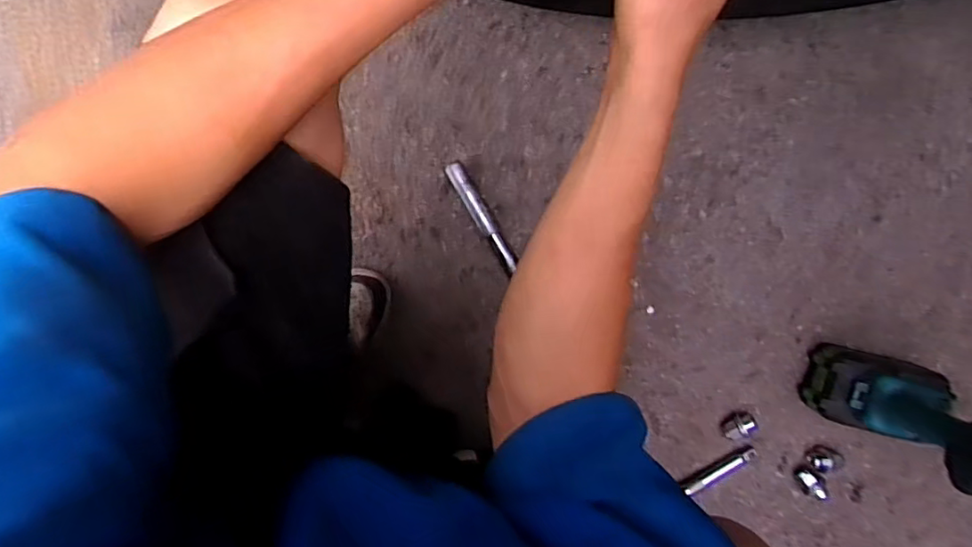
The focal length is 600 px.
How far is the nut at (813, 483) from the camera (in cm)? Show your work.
Endpoints: (793, 473), (829, 494)
True size ≈ 4.7 cm
Apparent size = √((829 - 793)² + (494 - 473)²) = 42 px
Distance = focal length · true size / apparent size = 600 · 4.7 / 42 = 67.1 cm
